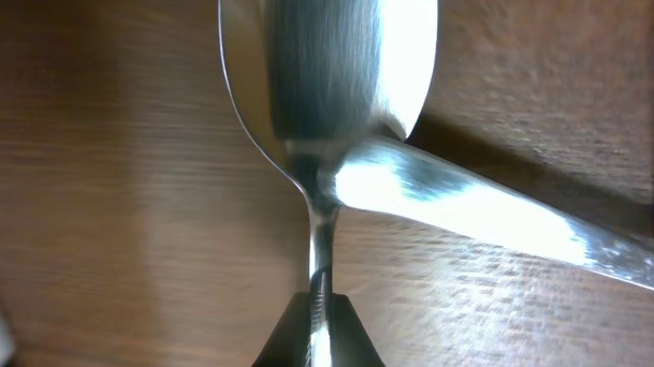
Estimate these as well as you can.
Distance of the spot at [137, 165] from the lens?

100 millimeters

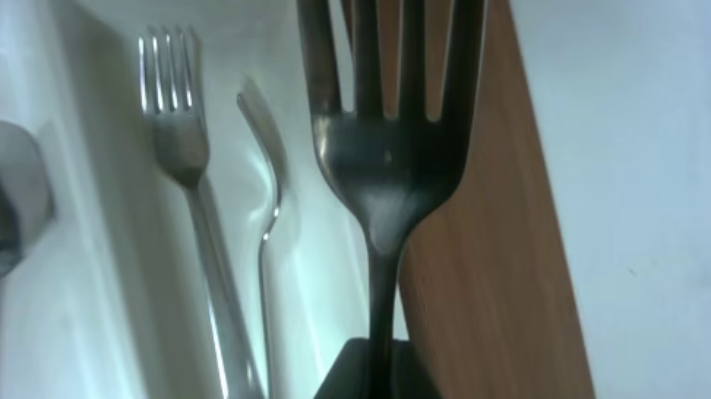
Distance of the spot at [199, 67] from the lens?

236 millimeters

